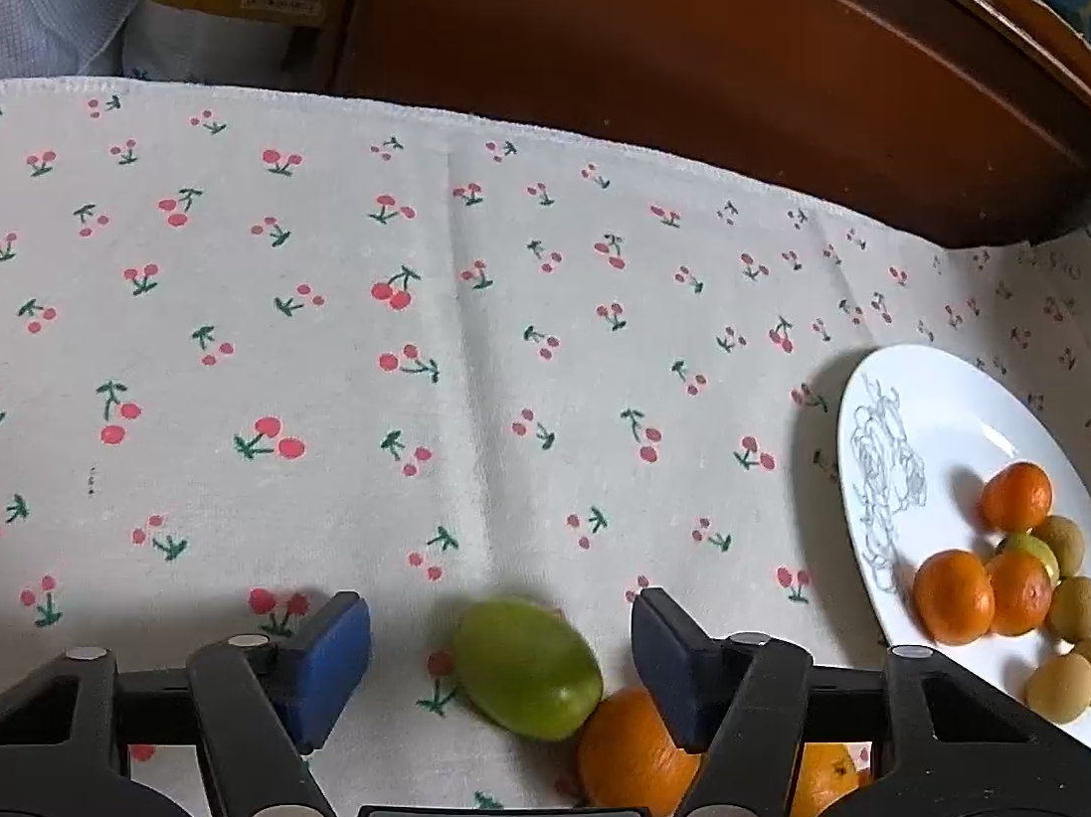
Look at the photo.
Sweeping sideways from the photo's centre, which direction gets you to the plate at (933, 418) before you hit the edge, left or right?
right
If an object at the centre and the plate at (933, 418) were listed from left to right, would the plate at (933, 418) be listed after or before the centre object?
after
